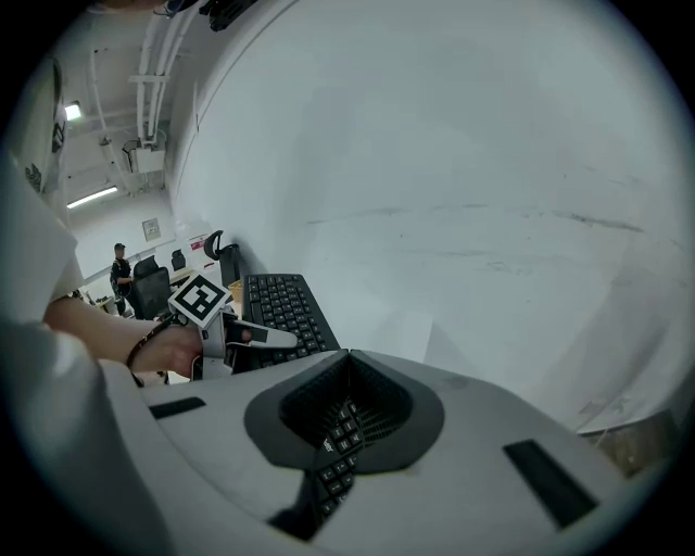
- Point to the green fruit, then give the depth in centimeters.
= No green fruit in this image
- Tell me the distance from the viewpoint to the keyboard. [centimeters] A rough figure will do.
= 28
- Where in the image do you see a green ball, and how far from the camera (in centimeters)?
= No green ball in this image
